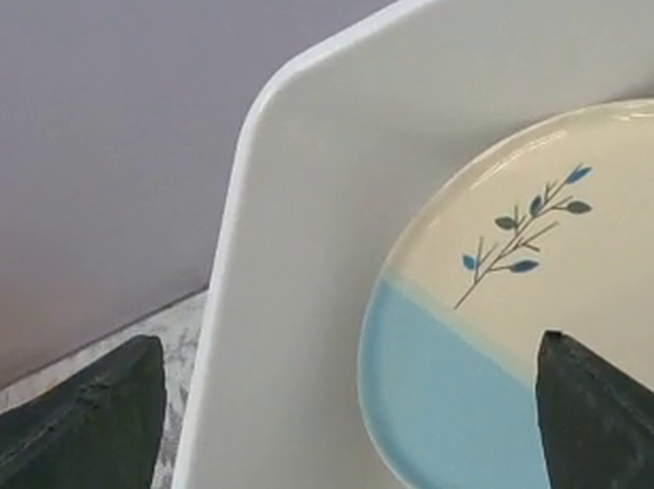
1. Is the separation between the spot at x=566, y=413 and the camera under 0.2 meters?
Yes
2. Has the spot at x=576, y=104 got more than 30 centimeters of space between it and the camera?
Yes
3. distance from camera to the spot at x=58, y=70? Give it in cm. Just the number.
50
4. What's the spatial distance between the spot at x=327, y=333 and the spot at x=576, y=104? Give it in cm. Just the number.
17
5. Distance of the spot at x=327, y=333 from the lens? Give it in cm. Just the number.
43
